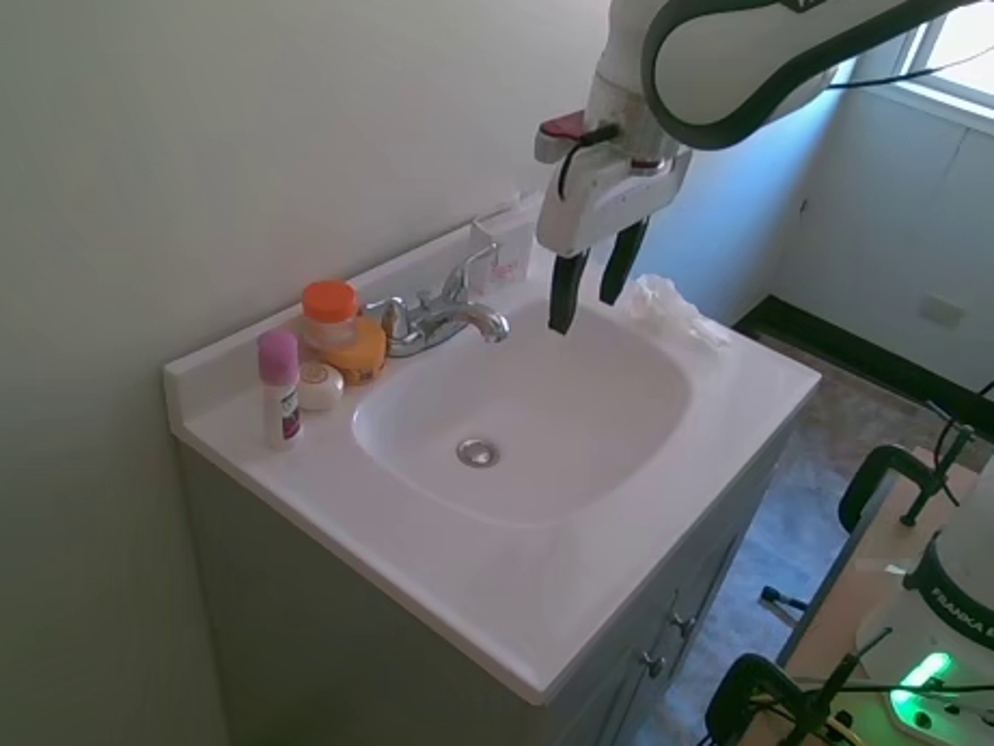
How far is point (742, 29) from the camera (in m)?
0.525
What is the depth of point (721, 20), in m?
0.529
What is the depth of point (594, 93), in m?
0.692
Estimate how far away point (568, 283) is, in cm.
76.2
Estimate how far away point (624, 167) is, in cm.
69.8
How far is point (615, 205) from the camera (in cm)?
72.4
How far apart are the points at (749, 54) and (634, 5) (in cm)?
14.5
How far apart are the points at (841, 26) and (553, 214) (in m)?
0.252
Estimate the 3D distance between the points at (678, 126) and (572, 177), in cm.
11.2
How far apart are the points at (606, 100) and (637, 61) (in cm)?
3.8
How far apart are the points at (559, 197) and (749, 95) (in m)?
0.180
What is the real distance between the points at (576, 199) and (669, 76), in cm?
13.5
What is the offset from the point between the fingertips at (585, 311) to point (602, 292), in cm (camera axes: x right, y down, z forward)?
2.0, -2.4, 2.6
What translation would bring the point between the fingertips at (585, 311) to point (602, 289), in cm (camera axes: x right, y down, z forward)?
2.0, -2.6, 2.5
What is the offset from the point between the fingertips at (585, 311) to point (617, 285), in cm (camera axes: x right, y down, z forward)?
3.3, -2.8, 1.2
